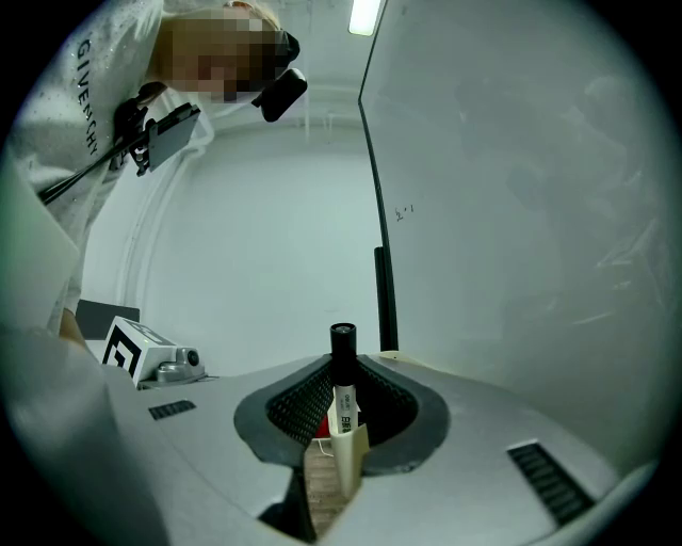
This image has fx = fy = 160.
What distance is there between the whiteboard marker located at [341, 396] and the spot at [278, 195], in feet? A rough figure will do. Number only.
6
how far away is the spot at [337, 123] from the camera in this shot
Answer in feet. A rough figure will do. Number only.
6
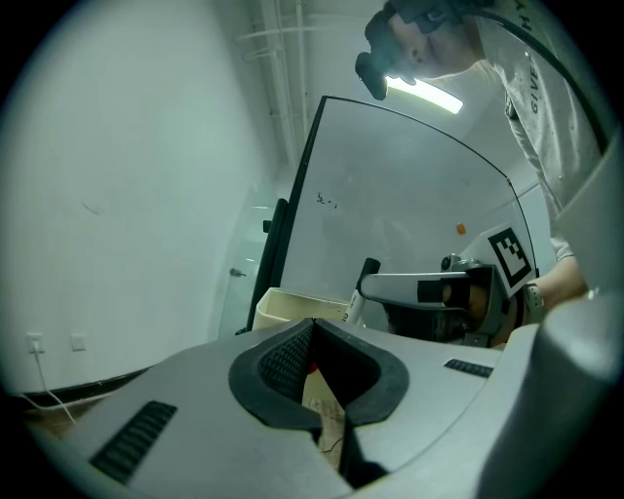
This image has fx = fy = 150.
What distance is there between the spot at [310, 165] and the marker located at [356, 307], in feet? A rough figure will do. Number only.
1
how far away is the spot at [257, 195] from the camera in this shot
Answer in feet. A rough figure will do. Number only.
7
